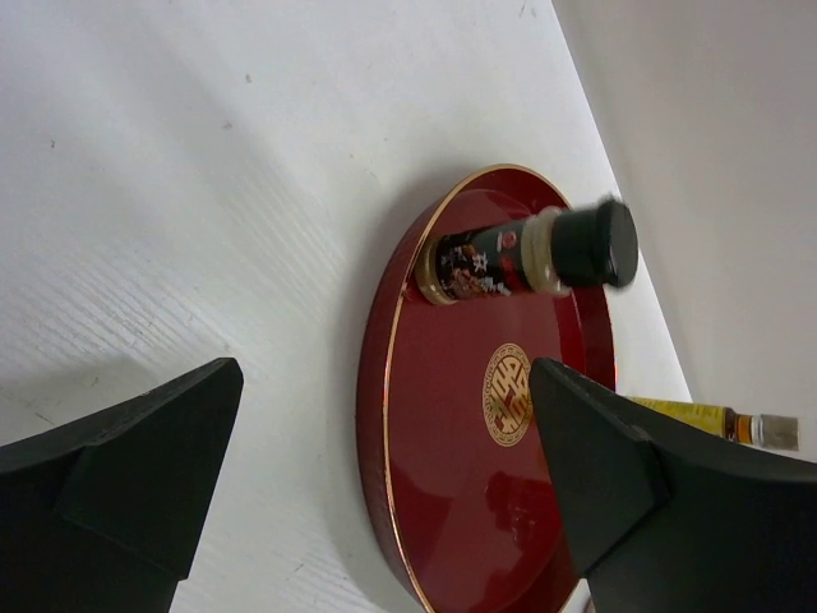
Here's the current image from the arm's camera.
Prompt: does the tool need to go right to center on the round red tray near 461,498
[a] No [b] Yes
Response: [b] Yes

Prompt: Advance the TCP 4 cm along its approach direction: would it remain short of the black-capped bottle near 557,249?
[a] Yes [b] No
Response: [a] Yes

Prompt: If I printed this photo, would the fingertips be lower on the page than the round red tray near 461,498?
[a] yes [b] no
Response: [b] no

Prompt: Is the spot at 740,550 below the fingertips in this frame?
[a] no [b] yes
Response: [b] yes

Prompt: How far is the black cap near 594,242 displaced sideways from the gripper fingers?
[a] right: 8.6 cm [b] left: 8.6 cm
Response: [a] right: 8.6 cm

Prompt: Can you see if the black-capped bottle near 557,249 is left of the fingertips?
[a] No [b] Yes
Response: [a] No

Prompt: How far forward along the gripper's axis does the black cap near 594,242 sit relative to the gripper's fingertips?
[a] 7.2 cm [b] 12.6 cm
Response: [a] 7.2 cm

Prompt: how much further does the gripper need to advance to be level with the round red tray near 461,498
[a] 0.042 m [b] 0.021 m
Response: [b] 0.021 m

